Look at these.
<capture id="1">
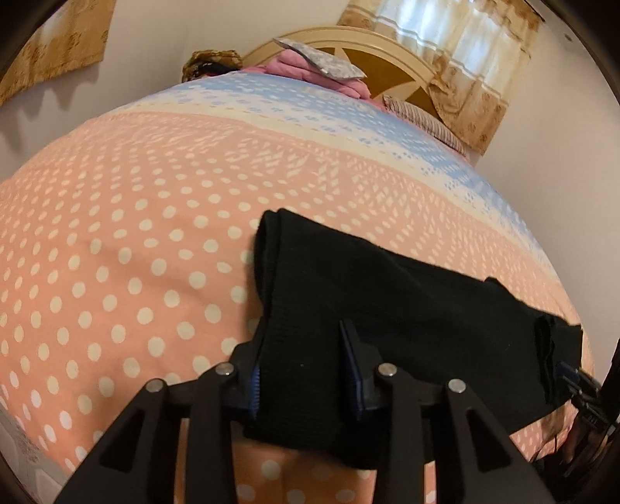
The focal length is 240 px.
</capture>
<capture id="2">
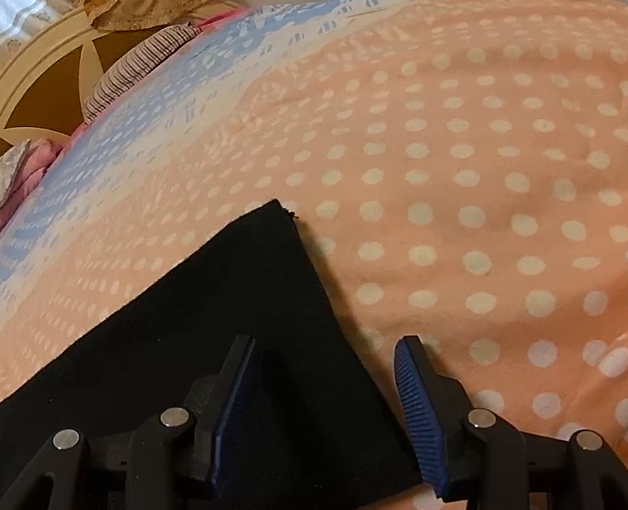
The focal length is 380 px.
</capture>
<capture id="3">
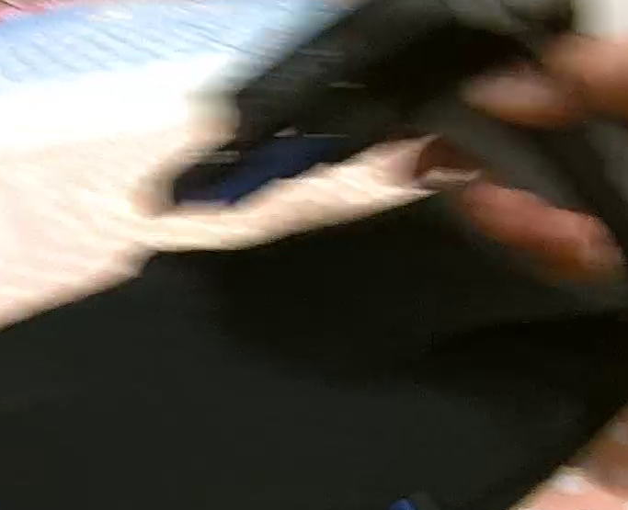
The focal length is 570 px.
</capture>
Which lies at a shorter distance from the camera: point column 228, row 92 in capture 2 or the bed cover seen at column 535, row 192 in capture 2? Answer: bed cover seen at column 535, row 192 in capture 2
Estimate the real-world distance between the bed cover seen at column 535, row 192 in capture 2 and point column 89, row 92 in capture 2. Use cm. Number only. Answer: 193.0
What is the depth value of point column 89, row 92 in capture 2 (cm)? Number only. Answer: 146.3
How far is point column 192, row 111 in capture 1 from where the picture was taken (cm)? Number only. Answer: 28.9
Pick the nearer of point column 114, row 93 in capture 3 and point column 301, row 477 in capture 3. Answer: point column 301, row 477 in capture 3
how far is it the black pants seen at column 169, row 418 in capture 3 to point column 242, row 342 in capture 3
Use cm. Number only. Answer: 4.5
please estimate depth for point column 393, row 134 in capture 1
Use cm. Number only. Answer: 63.4
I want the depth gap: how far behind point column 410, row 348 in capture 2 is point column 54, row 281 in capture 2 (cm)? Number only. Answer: 24.4
